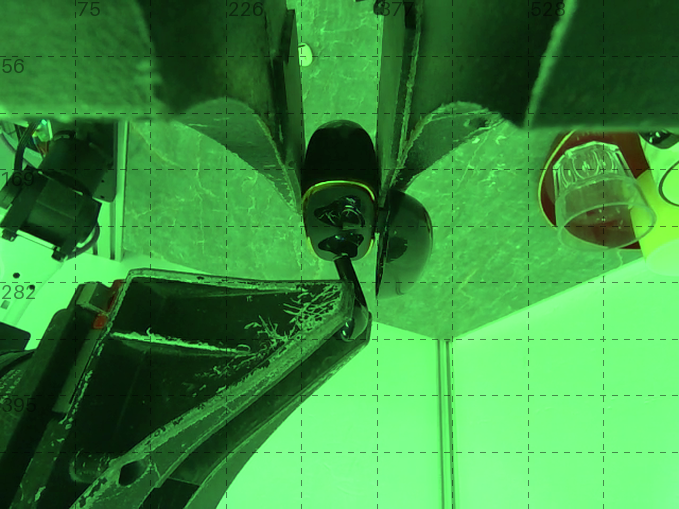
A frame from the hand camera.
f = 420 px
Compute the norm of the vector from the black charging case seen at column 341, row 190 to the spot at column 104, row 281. about 75.8cm
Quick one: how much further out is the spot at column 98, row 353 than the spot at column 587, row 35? about 10.4cm
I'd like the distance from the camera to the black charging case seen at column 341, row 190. about 11.7cm
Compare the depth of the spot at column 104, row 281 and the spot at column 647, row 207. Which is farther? the spot at column 104, row 281
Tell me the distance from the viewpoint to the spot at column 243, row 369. about 12.9cm
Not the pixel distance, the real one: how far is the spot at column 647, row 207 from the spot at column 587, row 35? about 43.8cm
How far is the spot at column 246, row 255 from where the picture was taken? about 70.4cm
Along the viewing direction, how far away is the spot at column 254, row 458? about 71.1cm
